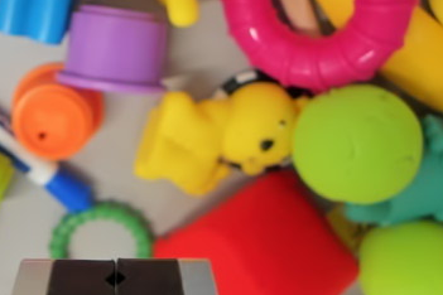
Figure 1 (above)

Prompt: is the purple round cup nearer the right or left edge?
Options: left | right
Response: left

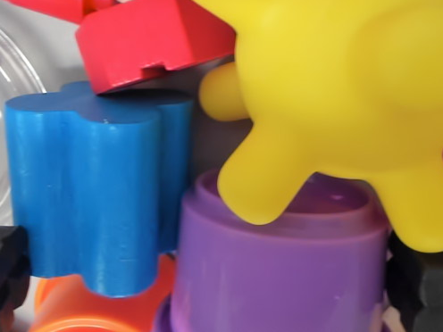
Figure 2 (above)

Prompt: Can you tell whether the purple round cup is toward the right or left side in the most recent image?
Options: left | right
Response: right

